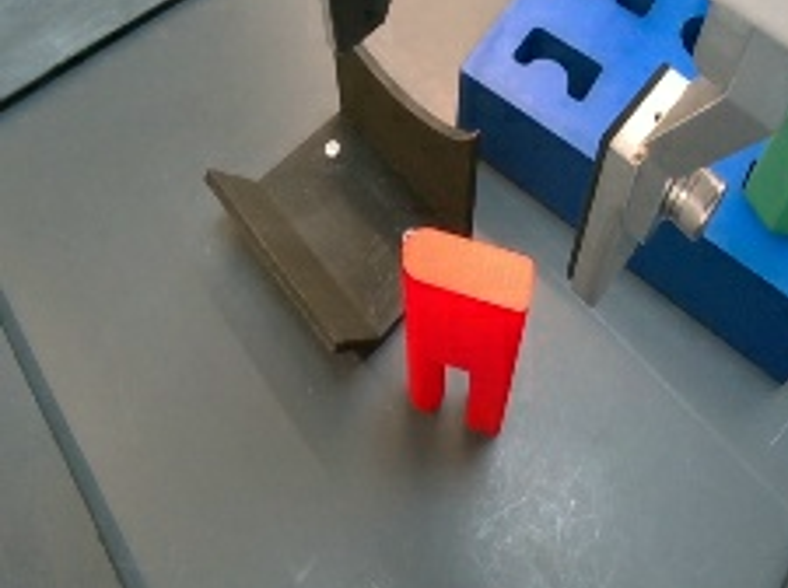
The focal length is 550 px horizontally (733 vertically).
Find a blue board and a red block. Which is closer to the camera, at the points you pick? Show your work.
Blue board: at (593, 26), depth ≈ 36.2 cm
Red block: at (467, 302), depth ≈ 21.4 cm
Depths: 21.4 < 36.2
Closer to the camera: red block
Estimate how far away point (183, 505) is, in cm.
27.2
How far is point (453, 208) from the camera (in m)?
0.328
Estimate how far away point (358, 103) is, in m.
0.358
